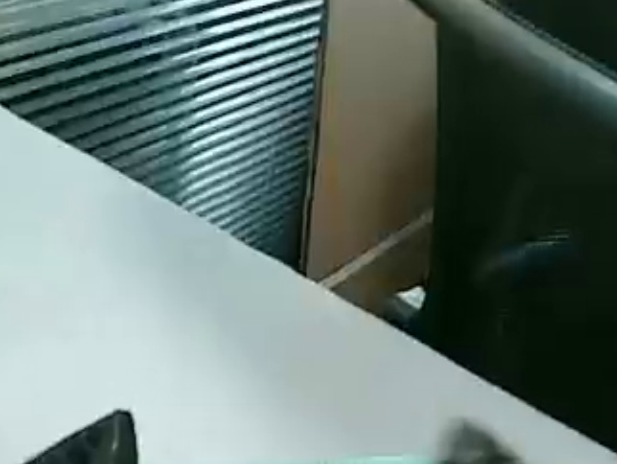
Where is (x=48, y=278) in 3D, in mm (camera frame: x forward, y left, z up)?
(486, 150, -26)

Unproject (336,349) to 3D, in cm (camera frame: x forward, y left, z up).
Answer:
(48.1, -1.6, -6.5)

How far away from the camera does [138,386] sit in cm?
43.1

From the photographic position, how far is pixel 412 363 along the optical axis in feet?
1.586

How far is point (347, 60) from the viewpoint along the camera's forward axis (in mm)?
1099

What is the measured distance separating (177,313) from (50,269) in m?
0.081

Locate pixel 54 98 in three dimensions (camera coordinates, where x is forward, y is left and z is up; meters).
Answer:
(0.838, 0.248, 0.131)

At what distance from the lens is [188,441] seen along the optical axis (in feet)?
1.339

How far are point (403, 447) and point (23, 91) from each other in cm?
54.1

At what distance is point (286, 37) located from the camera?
3.597 feet

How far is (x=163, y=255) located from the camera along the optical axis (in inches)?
20.52

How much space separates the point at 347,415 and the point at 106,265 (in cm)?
17.1

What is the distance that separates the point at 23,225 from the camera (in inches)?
20.61

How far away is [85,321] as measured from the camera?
46.3 cm

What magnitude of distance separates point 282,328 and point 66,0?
1.514 feet

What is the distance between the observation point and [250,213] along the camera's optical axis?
1.209 m
